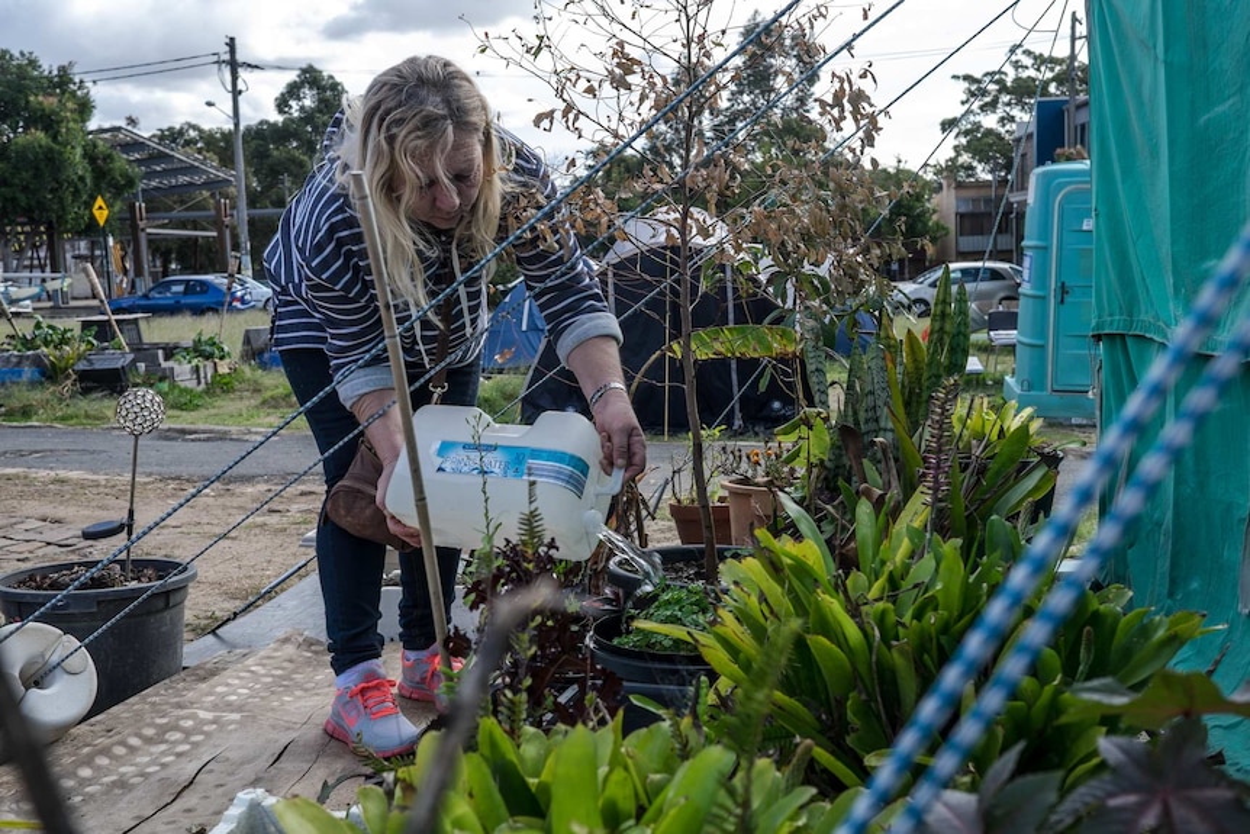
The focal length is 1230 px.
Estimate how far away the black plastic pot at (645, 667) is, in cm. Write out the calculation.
Edges: (607, 616), (654, 722)
Actual size ≈ 21.4 cm
Size in the image = √((654 − 607)² + (722 − 616)²) = 116 px
Depth = focal length × actual size / size in the image = 1230 × 21.4 / 116 = 226.9 cm
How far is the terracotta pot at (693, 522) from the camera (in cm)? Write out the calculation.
Edges: (670, 516), (729, 517)
Actual size ≈ 20.5 cm
Size in the image = √((729 − 670)² + (517 − 516)²) = 59 px
Depth = focal length × actual size / size in the image = 1230 × 20.5 / 59 = 427.4 cm
